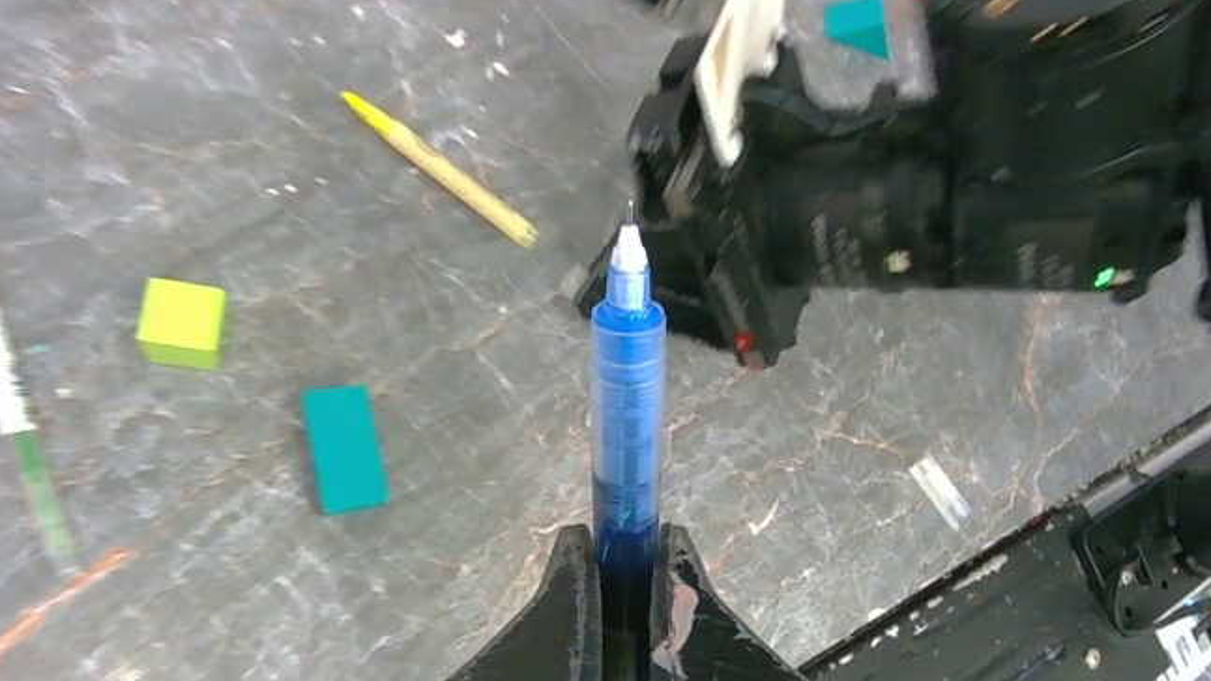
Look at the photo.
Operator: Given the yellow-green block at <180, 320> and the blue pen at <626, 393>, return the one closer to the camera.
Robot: The blue pen.
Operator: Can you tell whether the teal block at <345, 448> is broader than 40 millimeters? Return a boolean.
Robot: False
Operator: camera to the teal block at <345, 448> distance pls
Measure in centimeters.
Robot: 31.9 centimeters.
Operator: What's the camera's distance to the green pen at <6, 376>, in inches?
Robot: 11.2 inches.
